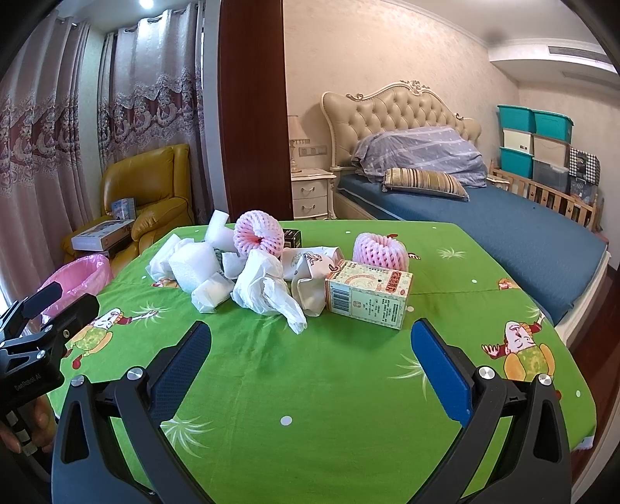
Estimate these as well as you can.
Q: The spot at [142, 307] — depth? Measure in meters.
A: Close to 0.311m.
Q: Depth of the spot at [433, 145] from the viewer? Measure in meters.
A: Looks like 1.632m.
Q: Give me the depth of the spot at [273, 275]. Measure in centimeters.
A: 27.4cm, roughly.
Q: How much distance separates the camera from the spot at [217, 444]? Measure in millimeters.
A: Roughly 147mm from the viewpoint.
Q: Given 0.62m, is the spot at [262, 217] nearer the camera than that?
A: yes
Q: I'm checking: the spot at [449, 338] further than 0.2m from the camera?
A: yes
